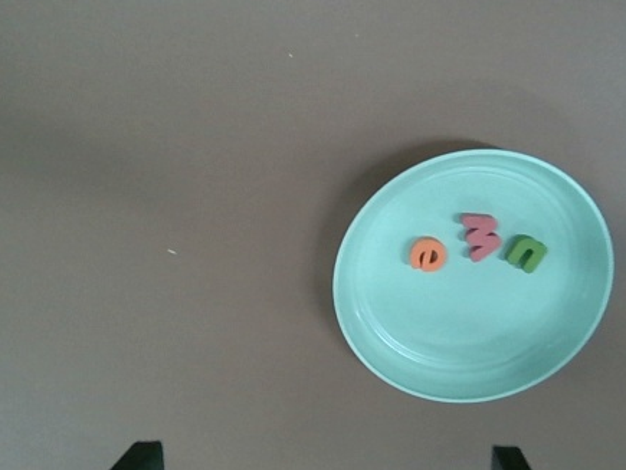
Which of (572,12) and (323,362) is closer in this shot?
(572,12)

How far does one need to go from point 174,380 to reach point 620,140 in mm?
382

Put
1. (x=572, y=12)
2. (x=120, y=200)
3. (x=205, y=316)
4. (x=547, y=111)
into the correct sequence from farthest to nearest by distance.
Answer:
(x=205, y=316) > (x=120, y=200) > (x=547, y=111) > (x=572, y=12)

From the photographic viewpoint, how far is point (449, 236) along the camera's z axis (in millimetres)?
393

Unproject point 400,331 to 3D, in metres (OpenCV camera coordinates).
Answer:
(0.068, 0.074, 0.421)

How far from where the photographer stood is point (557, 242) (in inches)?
15.21

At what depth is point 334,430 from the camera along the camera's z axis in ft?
1.529

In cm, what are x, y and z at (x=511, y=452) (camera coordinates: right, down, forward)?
(5.0, 5.5, 13.4)

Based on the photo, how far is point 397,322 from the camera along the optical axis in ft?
1.376

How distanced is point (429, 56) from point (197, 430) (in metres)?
0.349

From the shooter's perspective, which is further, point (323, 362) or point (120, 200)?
point (323, 362)

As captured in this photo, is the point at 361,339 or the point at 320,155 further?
the point at 361,339

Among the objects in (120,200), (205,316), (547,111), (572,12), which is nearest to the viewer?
(572,12)

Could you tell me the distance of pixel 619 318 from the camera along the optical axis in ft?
1.351

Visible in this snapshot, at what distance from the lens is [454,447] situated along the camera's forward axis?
46.4 centimetres

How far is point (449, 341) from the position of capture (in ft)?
1.391

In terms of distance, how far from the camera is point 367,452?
472mm

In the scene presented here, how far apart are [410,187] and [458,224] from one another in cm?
4.7

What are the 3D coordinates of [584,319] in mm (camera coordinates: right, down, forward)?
(200, 63, 390)

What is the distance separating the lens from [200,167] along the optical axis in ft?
1.289

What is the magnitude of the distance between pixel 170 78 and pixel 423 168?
0.174 metres

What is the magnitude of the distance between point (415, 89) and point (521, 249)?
0.444ft

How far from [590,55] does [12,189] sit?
40.1cm
